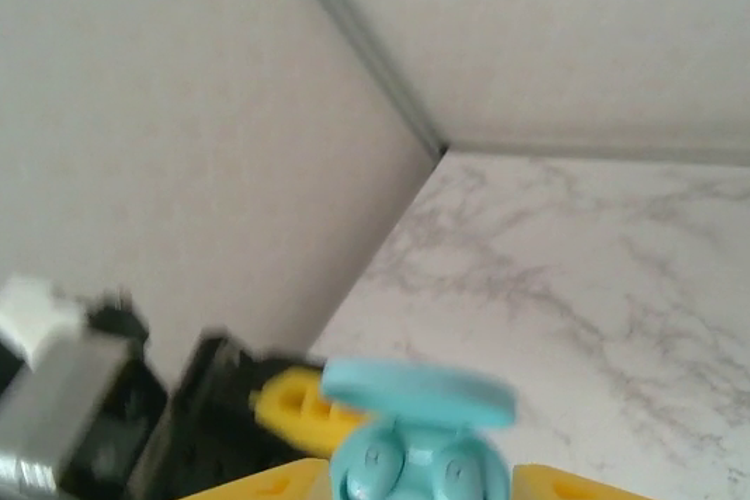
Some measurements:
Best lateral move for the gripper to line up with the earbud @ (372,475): left.
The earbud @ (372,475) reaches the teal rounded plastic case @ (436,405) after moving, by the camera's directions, 19 mm right, 23 mm up and 9 mm back.
